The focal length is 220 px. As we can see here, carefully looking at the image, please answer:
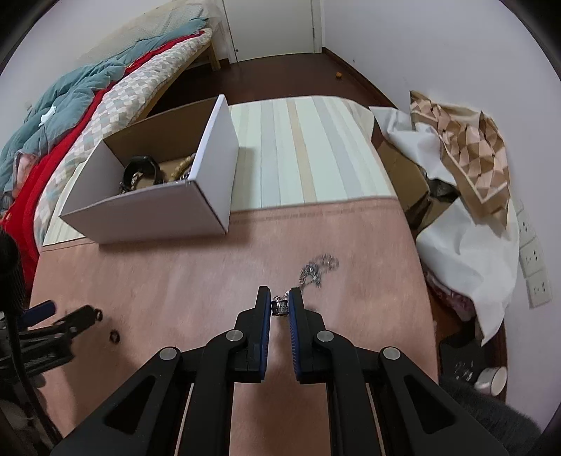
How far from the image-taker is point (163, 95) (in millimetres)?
1451

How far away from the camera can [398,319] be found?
136 mm

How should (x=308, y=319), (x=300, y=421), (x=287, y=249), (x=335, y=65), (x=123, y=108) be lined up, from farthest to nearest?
(x=335, y=65)
(x=123, y=108)
(x=287, y=249)
(x=300, y=421)
(x=308, y=319)

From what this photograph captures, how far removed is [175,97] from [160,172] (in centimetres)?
174.6

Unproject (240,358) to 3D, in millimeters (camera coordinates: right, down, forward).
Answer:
(-14, 42, 67)

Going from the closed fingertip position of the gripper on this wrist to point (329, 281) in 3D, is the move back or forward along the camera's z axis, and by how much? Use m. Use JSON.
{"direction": "forward", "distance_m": 0.028}

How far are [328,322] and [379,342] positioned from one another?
0.138 feet

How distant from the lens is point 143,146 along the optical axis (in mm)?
214

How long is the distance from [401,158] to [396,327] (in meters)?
0.606

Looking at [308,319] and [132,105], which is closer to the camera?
[308,319]

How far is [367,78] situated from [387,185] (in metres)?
1.406

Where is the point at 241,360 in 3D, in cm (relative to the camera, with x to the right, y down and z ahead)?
(-1.3, 4.3, 6.6)

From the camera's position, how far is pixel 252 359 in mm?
66

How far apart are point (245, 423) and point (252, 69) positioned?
2.103m

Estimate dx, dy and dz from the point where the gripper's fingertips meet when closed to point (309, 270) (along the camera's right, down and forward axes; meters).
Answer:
(0.022, -0.012, 0.033)

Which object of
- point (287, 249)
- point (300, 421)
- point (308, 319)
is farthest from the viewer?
point (287, 249)

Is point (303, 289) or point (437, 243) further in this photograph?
point (437, 243)

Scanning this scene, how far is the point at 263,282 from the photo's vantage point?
16.2 centimetres

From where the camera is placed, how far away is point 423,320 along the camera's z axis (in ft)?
0.434

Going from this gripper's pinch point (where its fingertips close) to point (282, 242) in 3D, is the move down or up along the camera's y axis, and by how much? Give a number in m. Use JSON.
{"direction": "up", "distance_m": 0.033}

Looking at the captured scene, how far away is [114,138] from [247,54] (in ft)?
7.277

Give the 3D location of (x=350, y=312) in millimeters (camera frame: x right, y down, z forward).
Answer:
(52, 53, 145)

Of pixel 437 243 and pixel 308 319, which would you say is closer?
pixel 308 319

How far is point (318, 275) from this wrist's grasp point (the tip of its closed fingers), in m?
0.043

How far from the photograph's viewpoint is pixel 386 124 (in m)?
0.614

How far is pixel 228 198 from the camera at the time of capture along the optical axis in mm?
188

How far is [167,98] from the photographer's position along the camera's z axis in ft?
4.568
